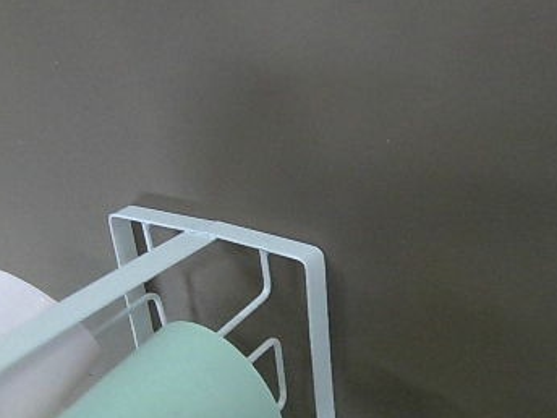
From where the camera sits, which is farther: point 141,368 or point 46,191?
point 46,191

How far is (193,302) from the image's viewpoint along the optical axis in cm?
42.4

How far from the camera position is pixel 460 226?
305mm

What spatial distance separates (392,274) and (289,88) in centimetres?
9.4

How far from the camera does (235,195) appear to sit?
37.5 cm

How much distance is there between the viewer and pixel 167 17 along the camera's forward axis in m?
0.360

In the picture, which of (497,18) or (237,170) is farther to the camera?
(237,170)

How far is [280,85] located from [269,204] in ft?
0.197

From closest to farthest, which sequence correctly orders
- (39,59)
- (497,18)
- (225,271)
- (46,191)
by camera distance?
(497,18) < (225,271) < (39,59) < (46,191)

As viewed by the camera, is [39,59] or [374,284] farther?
[39,59]

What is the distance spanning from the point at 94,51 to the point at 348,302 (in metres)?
0.182

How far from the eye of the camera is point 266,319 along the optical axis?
39.3cm

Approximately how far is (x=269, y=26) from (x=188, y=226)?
11.4 centimetres

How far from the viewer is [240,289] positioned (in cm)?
39.7

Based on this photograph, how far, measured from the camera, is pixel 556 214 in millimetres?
279

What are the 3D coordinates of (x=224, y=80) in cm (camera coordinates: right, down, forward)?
(-2.4, -5.9, 35.3)

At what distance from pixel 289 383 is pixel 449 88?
19.0 centimetres

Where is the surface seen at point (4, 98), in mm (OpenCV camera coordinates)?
(-158, -64, 457)

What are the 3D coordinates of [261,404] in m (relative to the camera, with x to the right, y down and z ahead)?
(-0.006, 0.074, 0.283)

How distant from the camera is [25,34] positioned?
42.5cm

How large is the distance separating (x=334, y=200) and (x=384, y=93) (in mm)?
58

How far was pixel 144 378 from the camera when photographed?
27.9 cm

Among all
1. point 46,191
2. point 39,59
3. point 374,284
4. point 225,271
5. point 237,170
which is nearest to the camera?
point 374,284
